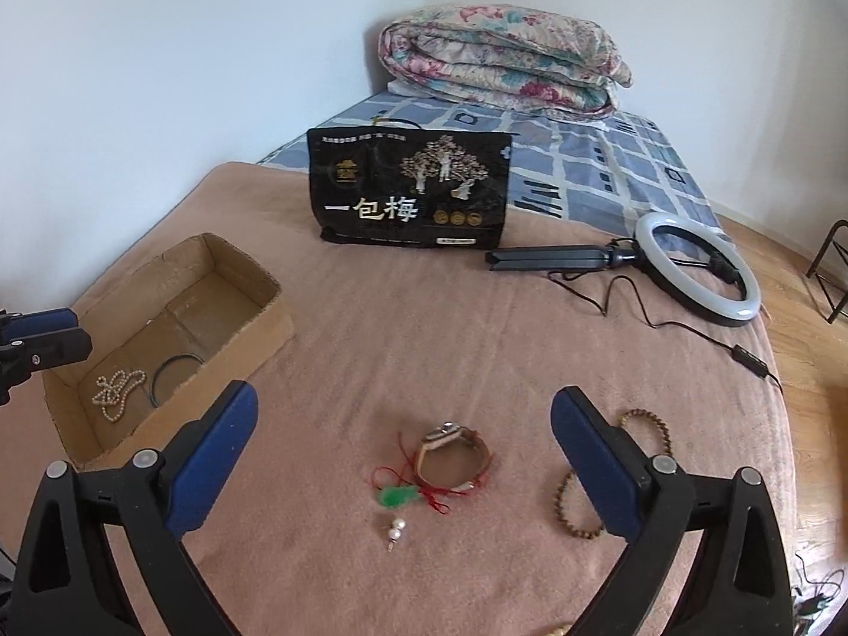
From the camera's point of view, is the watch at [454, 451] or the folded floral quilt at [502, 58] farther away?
The folded floral quilt.
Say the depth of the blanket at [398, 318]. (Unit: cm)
36.9 cm.
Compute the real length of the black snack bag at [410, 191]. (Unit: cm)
23.4 cm.
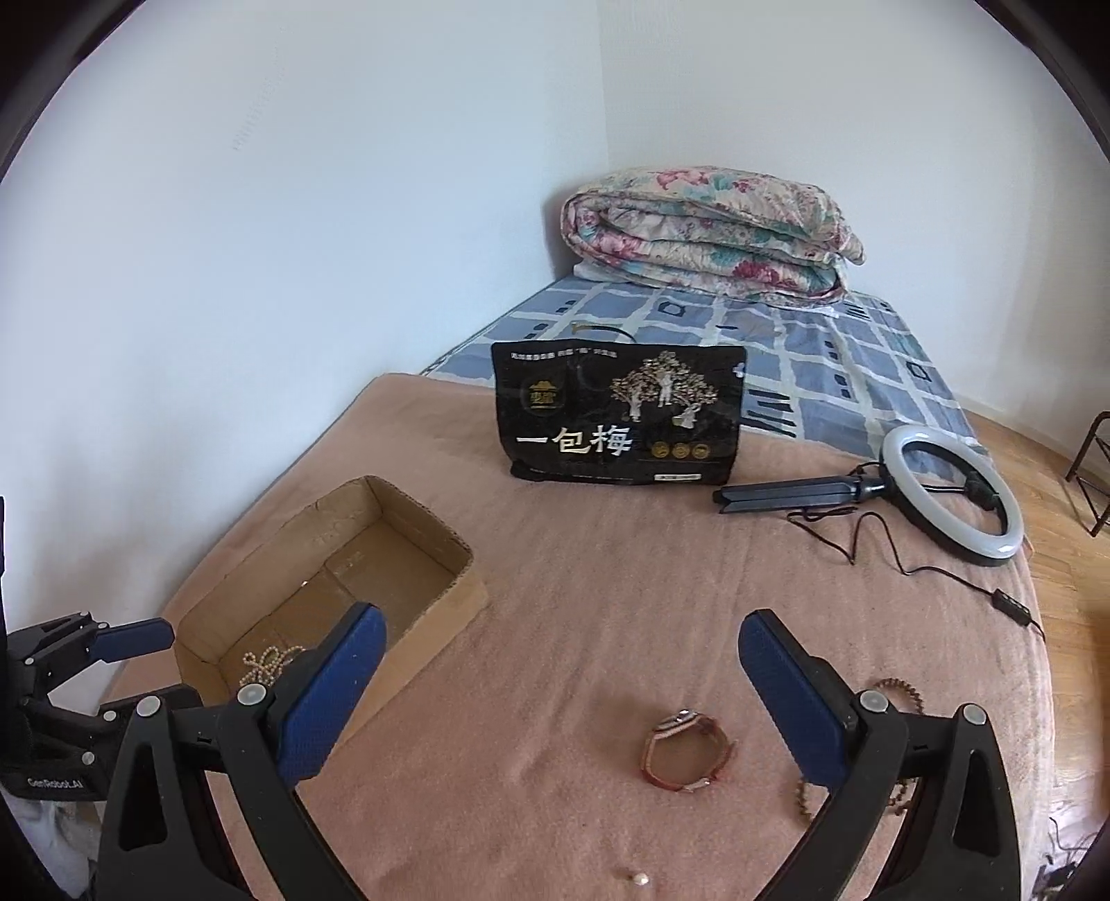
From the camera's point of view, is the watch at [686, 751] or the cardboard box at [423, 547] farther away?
The cardboard box.
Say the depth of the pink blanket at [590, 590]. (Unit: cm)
34.6 cm.
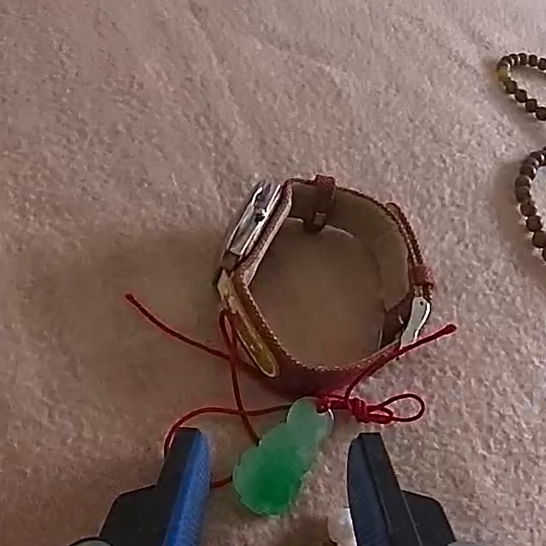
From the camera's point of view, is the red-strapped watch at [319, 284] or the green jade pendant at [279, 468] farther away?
The red-strapped watch.
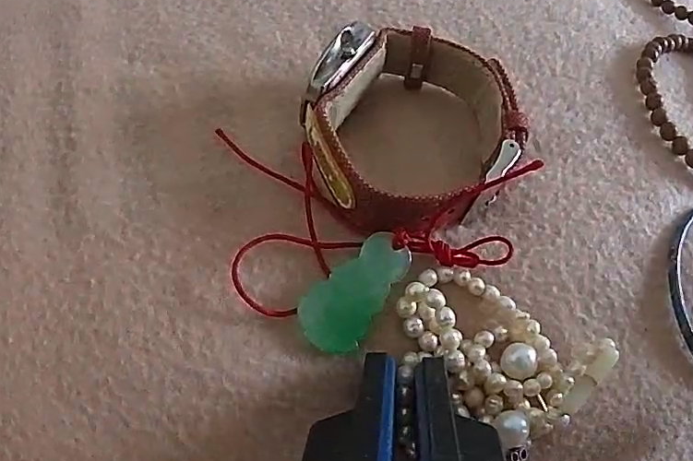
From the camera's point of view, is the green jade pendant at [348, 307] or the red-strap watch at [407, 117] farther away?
The red-strap watch.
